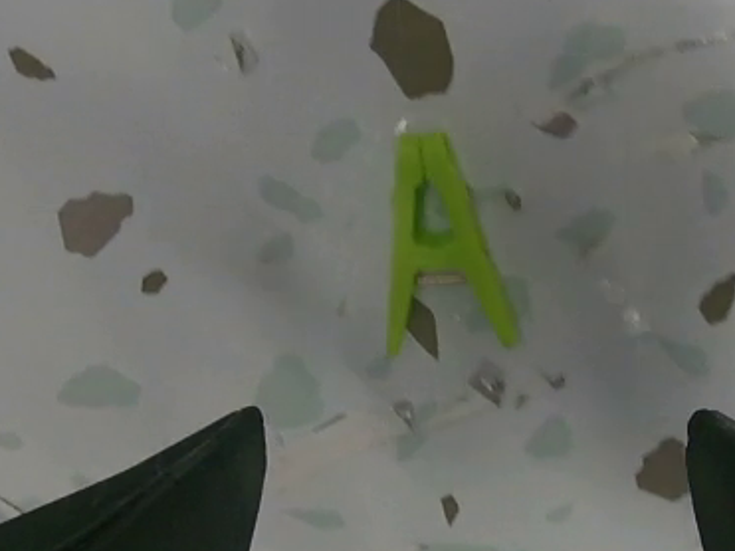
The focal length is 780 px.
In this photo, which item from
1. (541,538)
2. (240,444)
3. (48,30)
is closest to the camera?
(240,444)

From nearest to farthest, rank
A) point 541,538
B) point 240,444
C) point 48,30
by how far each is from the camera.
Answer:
point 240,444
point 48,30
point 541,538

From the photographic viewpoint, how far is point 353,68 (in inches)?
6.08

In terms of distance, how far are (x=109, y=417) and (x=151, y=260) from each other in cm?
4.8

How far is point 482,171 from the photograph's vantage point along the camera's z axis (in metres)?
0.158

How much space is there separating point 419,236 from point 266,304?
4.0cm

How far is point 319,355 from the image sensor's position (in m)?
0.185

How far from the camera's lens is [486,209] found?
161 millimetres

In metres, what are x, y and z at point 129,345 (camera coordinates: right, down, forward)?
(-0.056, 0.017, 0.193)

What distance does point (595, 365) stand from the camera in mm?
172

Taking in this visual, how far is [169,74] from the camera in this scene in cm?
16.2

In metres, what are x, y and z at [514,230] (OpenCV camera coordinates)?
(0.031, -0.009, 0.162)

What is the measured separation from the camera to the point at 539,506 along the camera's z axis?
193 millimetres

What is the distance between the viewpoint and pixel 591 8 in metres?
0.141

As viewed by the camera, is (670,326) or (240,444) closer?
(240,444)

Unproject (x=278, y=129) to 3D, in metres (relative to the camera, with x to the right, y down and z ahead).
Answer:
(-0.017, -0.029, 0.163)

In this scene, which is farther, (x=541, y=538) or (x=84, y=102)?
(x=541, y=538)

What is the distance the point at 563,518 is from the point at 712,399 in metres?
0.051

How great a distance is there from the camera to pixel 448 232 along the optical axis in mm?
163

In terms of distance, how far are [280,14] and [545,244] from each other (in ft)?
0.224
